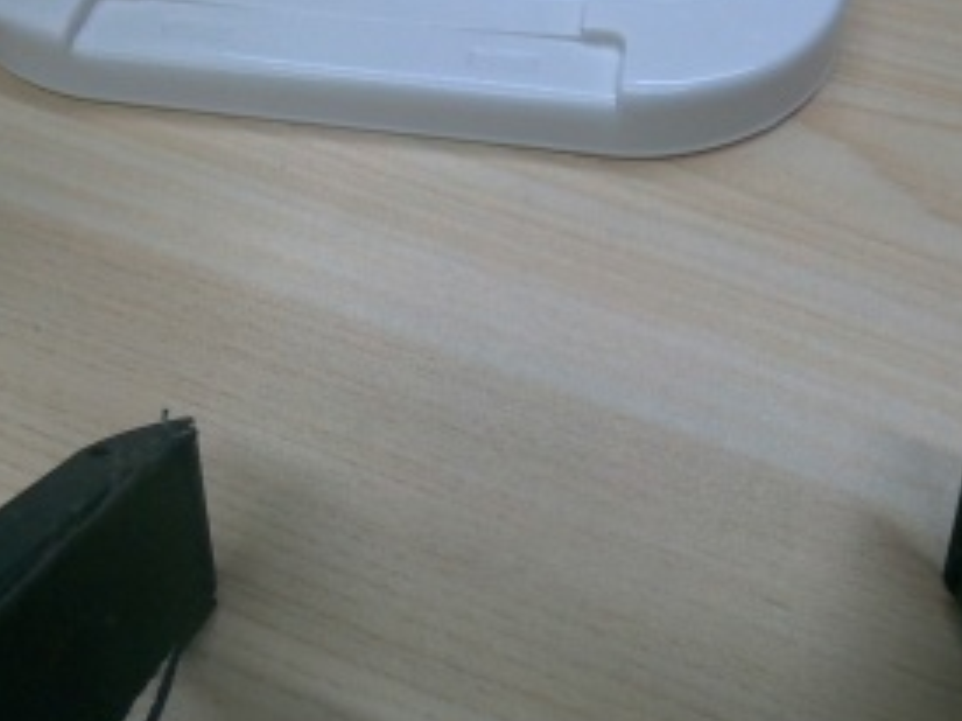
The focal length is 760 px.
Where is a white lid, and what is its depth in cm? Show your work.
Position in the image: (596, 64)
Edge pixels: (8, 66), (827, 66)
Size in the image = 827 - 8 = 819 px
True size ≈ 14.5 cm
Depth = focal length × true size / size in the image = 760 × 14.5 / 819 = 13.5 cm
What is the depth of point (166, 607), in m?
0.07
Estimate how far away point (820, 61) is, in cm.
13.1
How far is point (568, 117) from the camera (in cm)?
12.4
